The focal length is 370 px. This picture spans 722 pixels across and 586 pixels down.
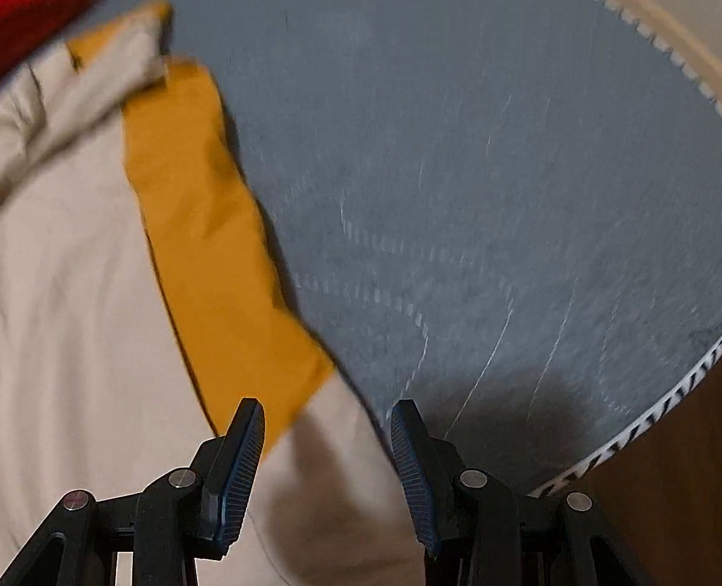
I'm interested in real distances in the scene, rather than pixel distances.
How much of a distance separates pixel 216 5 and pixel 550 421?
1.736 ft

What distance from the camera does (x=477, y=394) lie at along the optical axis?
0.492ft

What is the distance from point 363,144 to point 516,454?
0.186 m

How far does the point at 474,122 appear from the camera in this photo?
0.690ft

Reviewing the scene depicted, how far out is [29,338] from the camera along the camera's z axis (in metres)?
0.176

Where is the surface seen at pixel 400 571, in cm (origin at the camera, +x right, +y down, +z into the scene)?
(1.9, 11.5, 12.1)

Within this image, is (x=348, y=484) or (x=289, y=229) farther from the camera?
(x=289, y=229)

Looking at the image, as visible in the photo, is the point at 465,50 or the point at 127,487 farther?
the point at 465,50

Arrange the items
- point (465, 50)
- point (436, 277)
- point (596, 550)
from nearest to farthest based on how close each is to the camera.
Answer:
point (596, 550) → point (436, 277) → point (465, 50)

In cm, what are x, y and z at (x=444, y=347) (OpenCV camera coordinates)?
(3.7, 2.4, 15.8)

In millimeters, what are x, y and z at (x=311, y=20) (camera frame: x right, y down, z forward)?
(-41, -266, 286)

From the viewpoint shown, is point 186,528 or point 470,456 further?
point 470,456

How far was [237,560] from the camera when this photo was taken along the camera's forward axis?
0.132m

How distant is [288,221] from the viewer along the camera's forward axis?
192 millimetres

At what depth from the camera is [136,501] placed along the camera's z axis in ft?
0.214

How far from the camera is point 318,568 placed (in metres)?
0.124

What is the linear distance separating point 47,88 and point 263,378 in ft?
1.682

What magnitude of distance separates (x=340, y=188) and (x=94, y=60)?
0.420 meters

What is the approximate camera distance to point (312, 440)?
145 mm

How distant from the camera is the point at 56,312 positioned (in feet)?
0.597

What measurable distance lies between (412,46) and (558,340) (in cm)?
24.6

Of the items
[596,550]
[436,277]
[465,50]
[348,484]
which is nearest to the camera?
[596,550]

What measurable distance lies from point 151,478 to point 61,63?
552 millimetres
